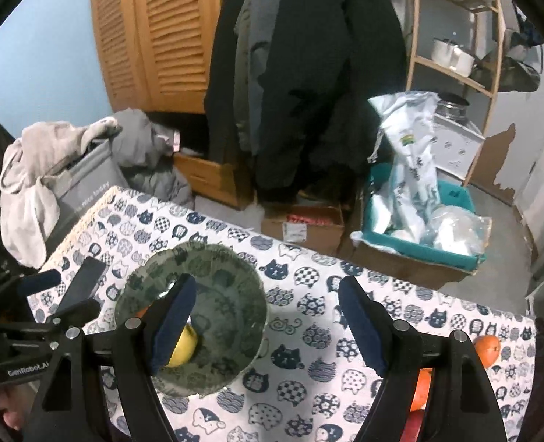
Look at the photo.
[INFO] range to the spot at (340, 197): 79.5 centimeters
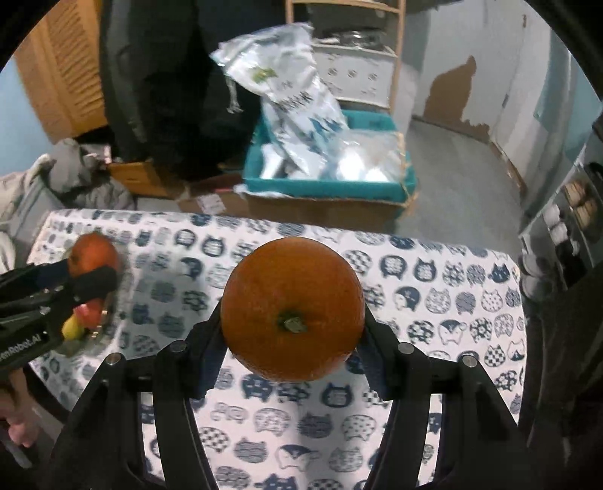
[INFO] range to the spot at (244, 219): 34.0 centimeters
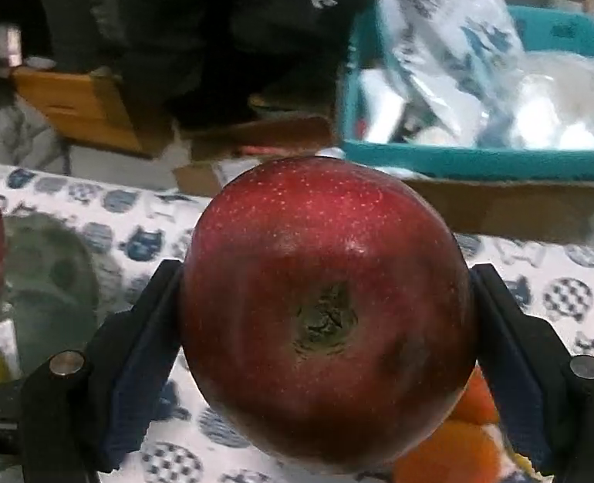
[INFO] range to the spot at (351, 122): 49.3 centimeters
